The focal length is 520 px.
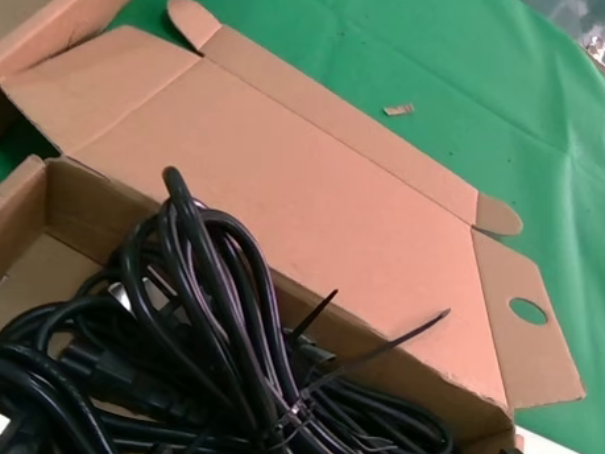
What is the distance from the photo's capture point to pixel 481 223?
1.299 ft

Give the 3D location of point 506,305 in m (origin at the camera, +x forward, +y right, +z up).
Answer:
(0.314, 0.125, -0.048)

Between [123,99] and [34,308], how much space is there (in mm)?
113

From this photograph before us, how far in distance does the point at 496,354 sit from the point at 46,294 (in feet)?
0.735

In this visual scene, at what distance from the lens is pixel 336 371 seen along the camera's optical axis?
0.740ft

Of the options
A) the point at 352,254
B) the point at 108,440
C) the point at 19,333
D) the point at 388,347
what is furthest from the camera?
the point at 352,254

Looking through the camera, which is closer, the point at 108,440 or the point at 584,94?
the point at 108,440

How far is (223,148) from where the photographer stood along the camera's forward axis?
0.282 m

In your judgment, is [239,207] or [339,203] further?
[339,203]

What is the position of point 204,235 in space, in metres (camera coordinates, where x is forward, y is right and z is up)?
(0.179, -0.034, -0.003)

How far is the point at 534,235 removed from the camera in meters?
0.431

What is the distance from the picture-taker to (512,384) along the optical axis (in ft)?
0.841

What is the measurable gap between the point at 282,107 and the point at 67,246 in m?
0.178

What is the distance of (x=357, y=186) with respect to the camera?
33.3 cm

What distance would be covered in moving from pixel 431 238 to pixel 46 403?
0.241 meters

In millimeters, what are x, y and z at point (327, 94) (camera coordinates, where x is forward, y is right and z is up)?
(397, 19, 100)

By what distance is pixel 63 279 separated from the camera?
9.22 inches

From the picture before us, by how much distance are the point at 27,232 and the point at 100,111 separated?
67mm

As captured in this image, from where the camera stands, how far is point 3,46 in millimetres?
224

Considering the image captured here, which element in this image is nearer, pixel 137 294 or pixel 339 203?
pixel 137 294

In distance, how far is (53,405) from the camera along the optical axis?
0.178m

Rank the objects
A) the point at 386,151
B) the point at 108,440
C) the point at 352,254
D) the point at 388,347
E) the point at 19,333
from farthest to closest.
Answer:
the point at 386,151
the point at 352,254
the point at 388,347
the point at 19,333
the point at 108,440

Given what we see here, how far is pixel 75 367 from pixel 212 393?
0.189 feet
